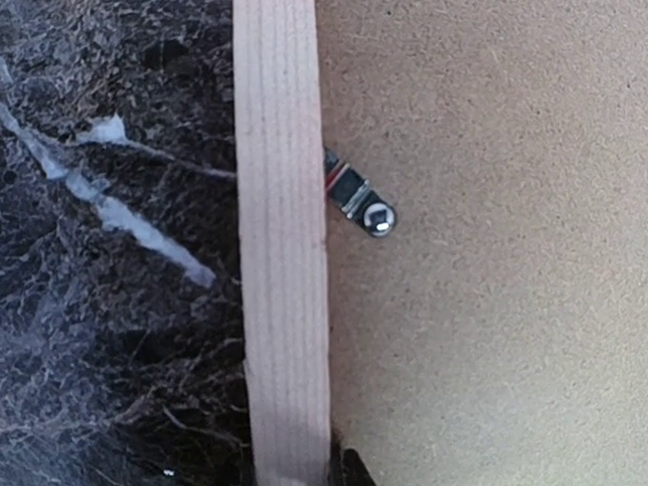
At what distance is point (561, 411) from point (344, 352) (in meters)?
0.066

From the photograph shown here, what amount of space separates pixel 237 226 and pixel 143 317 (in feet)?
0.099

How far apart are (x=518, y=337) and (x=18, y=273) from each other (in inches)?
4.81

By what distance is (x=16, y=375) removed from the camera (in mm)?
94

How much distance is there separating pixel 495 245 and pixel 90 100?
0.324 feet

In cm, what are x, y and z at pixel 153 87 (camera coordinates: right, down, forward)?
(-3.8, -3.5, 9.4)

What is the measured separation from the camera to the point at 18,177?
0.297ft

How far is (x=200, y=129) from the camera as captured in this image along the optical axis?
0.096 m

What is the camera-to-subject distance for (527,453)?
0.363 ft

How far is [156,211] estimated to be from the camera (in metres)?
0.097

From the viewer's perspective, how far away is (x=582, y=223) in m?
0.106

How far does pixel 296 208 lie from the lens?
0.286ft

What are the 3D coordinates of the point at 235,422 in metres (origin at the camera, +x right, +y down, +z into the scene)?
(-0.021, 0.043, 0.104)

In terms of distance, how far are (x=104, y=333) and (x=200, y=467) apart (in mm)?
42

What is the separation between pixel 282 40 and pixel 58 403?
0.328 feet

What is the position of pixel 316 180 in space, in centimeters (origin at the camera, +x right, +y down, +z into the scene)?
(-0.1, -1.2, 8.7)

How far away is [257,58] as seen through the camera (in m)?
0.084

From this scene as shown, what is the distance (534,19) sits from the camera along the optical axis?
9.9 centimetres
